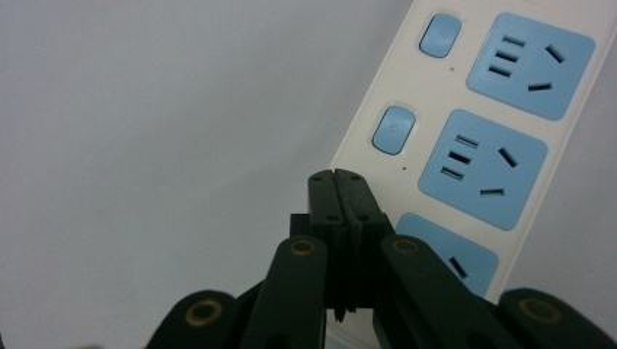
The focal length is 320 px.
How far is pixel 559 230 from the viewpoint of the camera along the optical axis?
13.0 cm

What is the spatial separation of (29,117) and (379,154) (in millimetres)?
206

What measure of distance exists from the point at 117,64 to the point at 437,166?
18.4cm

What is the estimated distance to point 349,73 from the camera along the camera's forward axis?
0.16 m

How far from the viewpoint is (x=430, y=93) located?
0.390 ft

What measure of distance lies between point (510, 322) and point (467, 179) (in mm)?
65

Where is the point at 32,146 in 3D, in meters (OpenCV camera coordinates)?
(-0.160, -0.016, 0.182)

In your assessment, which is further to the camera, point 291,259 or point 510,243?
point 510,243

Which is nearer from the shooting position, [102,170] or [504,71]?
[504,71]

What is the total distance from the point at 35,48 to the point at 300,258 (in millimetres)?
232

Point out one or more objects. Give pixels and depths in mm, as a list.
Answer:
- small blue push button [393, 130]: 119 mm
- power strip [466, 137]: 114 mm

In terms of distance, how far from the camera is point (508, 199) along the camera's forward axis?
10.7 cm

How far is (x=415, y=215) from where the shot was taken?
112 millimetres

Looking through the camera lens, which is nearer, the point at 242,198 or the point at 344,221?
the point at 344,221

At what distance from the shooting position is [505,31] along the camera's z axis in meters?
0.12

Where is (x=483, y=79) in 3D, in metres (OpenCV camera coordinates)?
(0.066, -0.035, 0.116)

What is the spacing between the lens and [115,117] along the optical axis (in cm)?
17.7

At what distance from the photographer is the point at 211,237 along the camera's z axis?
155mm
